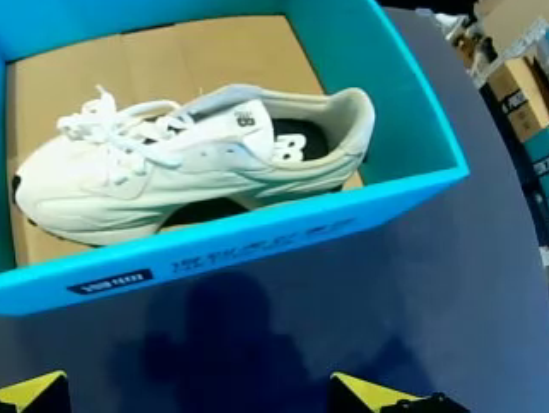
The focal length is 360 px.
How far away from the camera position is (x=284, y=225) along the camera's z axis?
21.1cm

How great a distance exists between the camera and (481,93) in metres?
1.29

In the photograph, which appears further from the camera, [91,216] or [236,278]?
[236,278]

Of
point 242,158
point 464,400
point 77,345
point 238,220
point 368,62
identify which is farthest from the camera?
point 464,400

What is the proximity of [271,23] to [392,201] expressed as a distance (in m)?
0.30

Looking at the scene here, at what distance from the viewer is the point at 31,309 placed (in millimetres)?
230

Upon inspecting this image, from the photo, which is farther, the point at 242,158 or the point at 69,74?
the point at 69,74

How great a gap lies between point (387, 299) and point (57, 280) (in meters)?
0.30

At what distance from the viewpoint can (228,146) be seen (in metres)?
0.22

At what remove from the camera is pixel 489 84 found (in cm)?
122.7

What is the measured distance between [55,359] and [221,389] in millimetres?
151

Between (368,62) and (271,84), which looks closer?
(368,62)

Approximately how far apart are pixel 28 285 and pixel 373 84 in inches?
12.71

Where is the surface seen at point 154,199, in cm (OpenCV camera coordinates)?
(-8.3, -0.6, 24.4)

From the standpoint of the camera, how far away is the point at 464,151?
0.46 m

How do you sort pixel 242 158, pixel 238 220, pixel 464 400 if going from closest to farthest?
pixel 238 220
pixel 242 158
pixel 464 400

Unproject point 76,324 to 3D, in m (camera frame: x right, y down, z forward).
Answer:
(-0.169, 0.101, 0.264)

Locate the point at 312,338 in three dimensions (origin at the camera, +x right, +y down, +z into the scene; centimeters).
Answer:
(3.8, 12.0, 31.8)

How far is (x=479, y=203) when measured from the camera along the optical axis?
0.43 m

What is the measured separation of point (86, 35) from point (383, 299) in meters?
0.43

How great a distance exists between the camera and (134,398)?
258 mm

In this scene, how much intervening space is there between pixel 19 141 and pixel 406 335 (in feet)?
1.46

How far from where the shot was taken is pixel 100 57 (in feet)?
1.14
